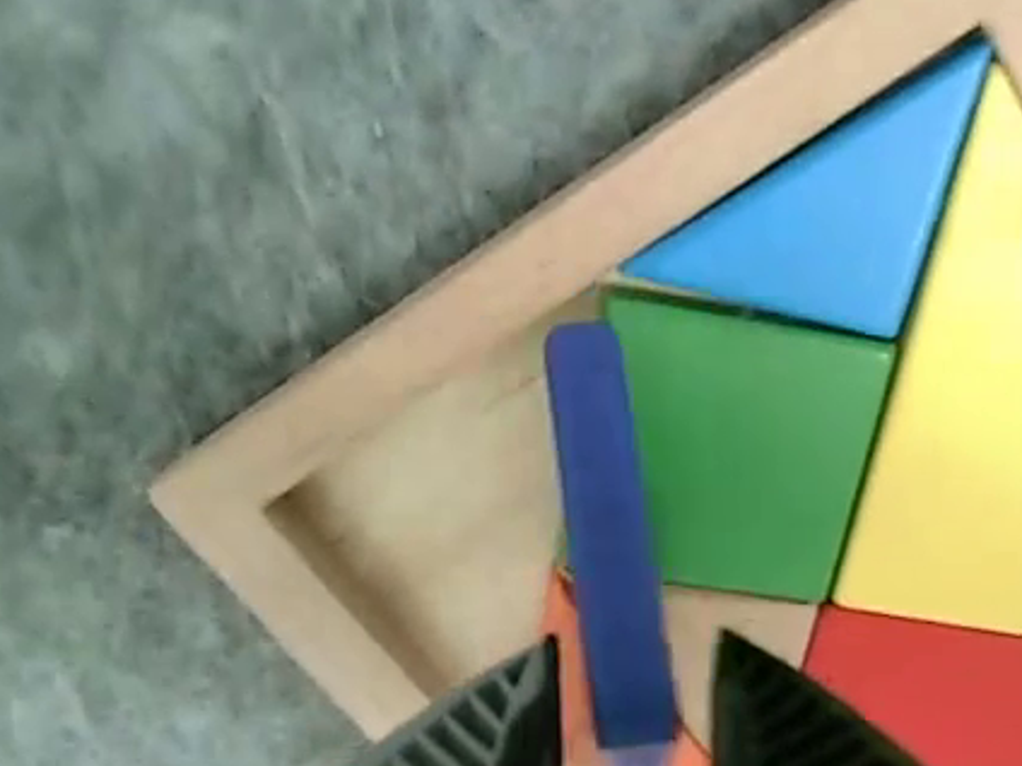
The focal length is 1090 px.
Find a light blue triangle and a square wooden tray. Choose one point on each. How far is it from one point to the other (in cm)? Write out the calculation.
Light blue triangle: pixel (830, 222), depth ≈ 13.3 cm
Square wooden tray: pixel (266, 509), depth ≈ 14.5 cm
Difference across the image ≈ 8.1 cm
Depth difference = 14.5 - 13.3 = 1.2 cm
Distance = sqrt(difference across the image^2 + depth difference^2) = sqrt(8.1^2 + 1.2^2) = 8.2 cm
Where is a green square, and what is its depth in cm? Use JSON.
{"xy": [746, 439], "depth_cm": 14.4}
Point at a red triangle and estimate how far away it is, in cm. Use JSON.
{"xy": [987, 716], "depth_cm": 16.9}
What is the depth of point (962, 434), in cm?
14.7
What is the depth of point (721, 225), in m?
0.13
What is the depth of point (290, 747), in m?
0.17
